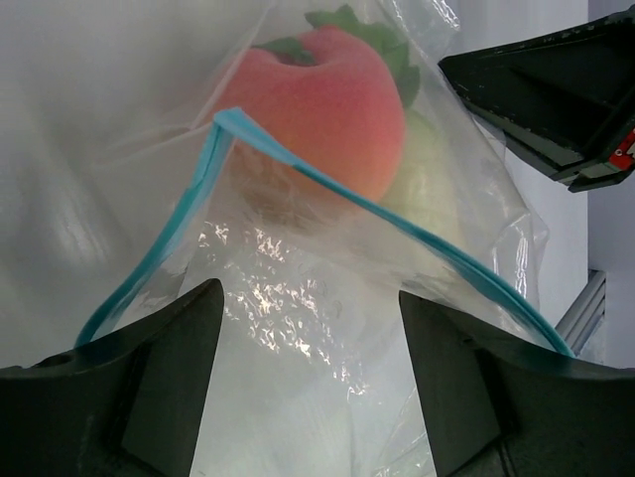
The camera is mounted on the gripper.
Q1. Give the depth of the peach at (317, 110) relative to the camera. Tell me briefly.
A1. Looks like 13.8 cm.

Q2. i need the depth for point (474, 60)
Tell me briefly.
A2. I'd estimate 18.9 cm.

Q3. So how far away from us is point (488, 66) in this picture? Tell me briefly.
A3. Somewhere near 18.8 cm.

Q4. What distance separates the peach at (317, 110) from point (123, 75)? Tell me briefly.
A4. About 7.2 cm.

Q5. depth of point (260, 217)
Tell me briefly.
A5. It's roughly 17.9 cm from the lens.

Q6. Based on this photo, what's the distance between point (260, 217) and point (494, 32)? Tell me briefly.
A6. 26.1 cm or so.

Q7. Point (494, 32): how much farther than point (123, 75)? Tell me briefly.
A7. Point (494, 32) sits 16.6 cm further back.

